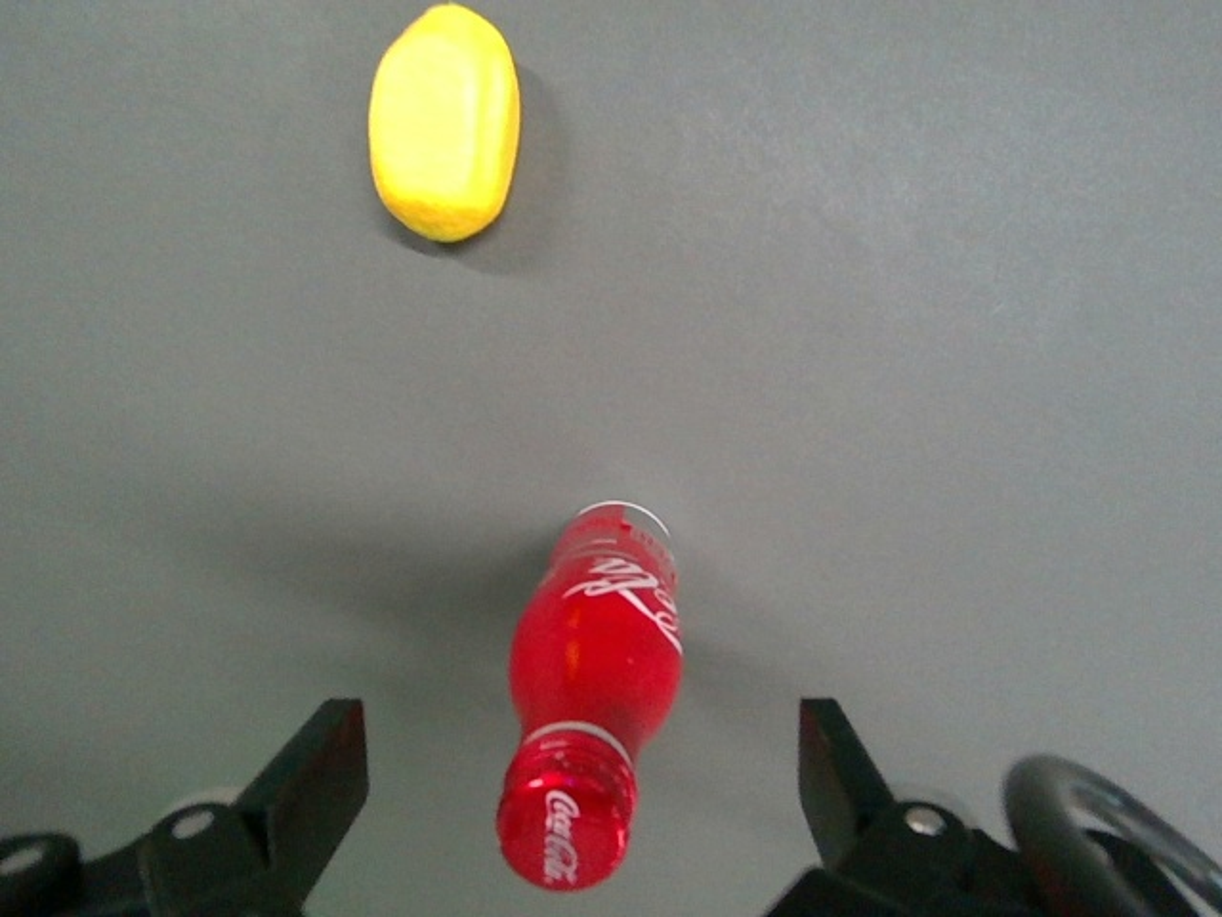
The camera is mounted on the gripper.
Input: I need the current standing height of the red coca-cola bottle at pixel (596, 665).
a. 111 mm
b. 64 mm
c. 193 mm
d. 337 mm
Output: c
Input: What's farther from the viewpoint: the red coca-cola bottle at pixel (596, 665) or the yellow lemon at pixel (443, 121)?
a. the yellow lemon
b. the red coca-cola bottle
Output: a
